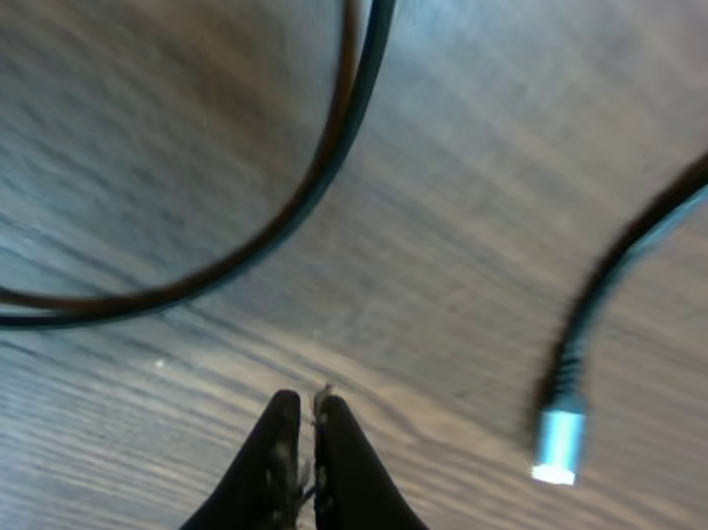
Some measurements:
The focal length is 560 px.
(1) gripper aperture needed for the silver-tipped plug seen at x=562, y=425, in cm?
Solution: 1.2 cm
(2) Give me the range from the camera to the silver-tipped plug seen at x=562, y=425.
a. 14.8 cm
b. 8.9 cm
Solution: a
